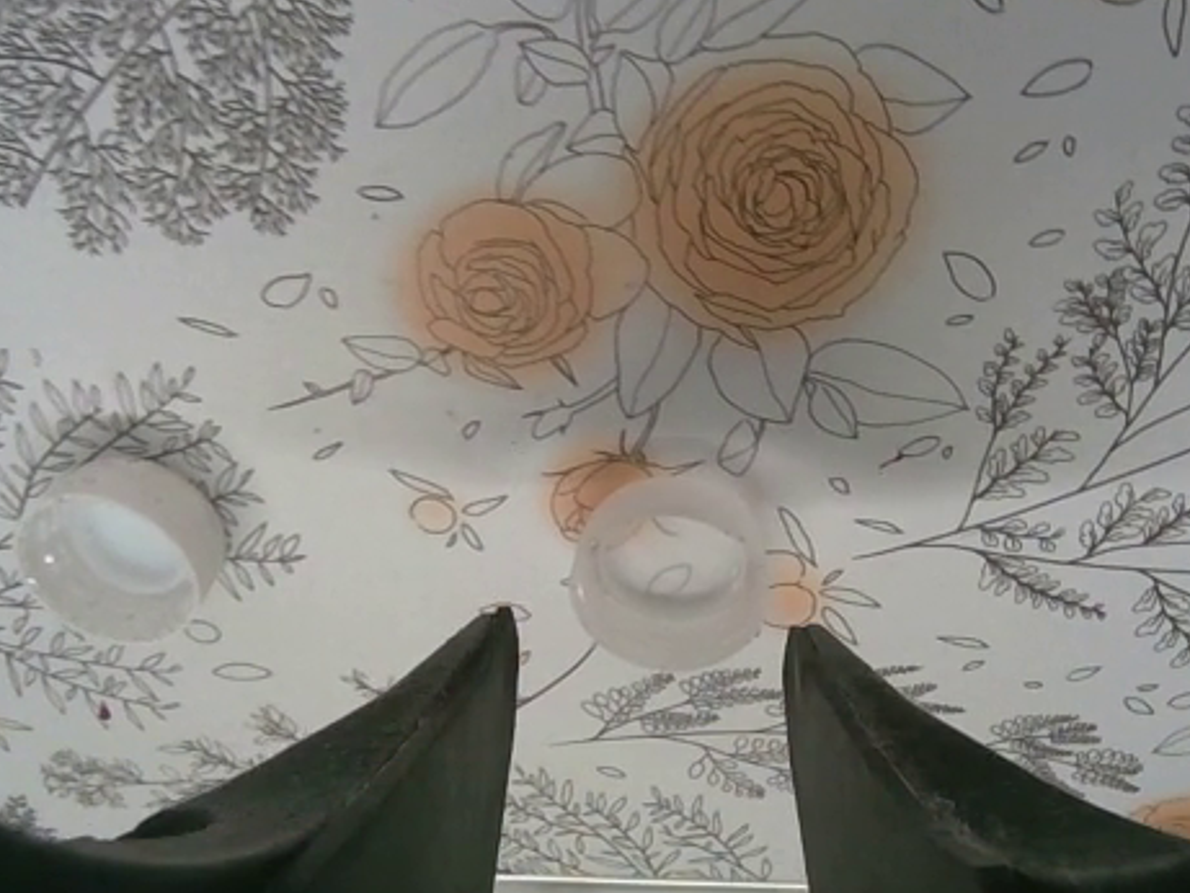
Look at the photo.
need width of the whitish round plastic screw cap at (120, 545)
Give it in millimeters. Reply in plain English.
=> The whitish round plastic screw cap at (120, 545) measures 29 millimeters across.
